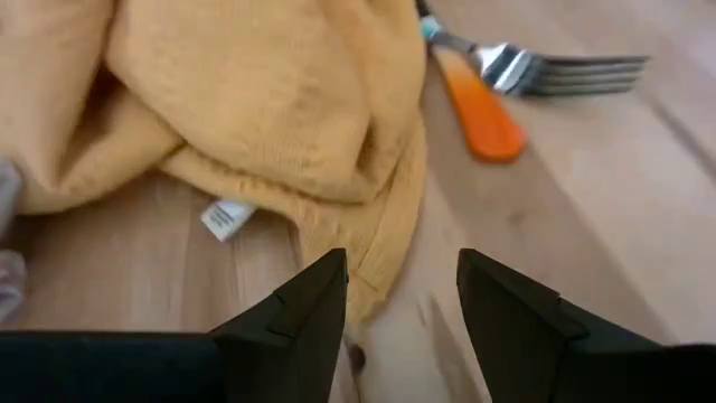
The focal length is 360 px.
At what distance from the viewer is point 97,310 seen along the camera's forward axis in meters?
0.145

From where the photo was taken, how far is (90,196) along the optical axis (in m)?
0.140

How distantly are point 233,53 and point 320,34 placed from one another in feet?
0.106

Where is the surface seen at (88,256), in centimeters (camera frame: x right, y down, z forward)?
(-12.0, 2.3, 15.9)

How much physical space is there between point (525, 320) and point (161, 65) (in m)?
0.148

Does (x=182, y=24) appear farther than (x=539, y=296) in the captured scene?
Yes

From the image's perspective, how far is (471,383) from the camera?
112mm

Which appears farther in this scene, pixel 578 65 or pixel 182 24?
pixel 578 65

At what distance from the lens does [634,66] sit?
0.532 ft

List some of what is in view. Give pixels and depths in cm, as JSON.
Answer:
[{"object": "orange handle", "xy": [481, 112], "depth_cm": 15.9}, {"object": "crumpled yellow towel", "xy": [257, 101], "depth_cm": 12.0}, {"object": "white tag", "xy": [227, 218], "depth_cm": 14.6}]

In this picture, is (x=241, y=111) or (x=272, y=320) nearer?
(x=272, y=320)

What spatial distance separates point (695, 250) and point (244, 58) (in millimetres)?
166

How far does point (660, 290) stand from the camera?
116mm

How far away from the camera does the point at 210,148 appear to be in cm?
13.9

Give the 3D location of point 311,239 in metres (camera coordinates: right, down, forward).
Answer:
(-0.018, 0.012, 0.129)

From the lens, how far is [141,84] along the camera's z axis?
0.144 meters

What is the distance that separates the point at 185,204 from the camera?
0.165 metres

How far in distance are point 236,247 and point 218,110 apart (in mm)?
55
